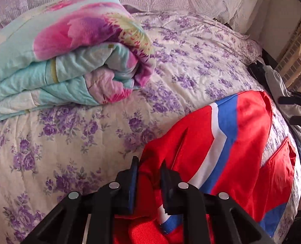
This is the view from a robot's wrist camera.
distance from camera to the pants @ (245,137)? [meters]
Looks like 0.21 meters.
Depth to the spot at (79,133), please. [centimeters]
14 centimeters.
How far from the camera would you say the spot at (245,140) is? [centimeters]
Around 21 centimeters.
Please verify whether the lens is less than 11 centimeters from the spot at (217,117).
no
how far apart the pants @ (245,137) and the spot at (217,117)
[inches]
~3 inches
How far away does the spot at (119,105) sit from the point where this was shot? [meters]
I'd say 0.18 meters.
